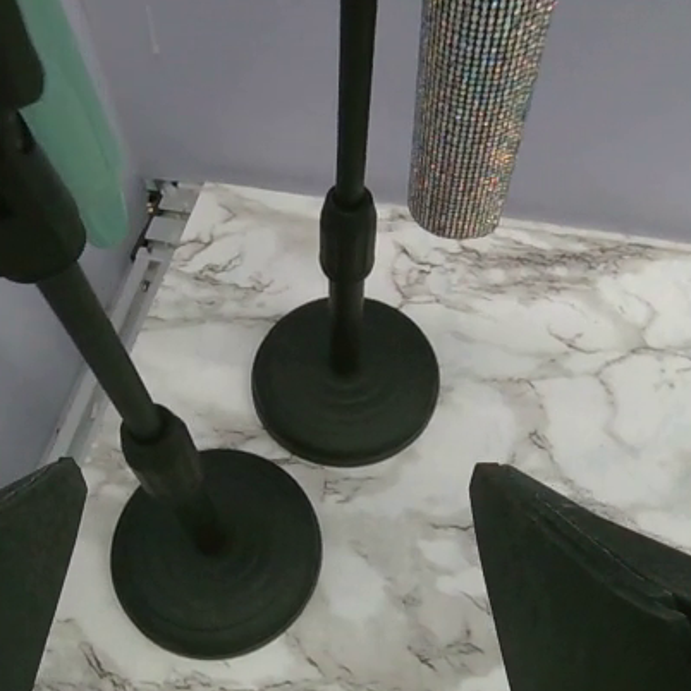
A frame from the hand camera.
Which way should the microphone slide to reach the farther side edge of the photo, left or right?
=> Left.
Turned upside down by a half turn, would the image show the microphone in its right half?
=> No.
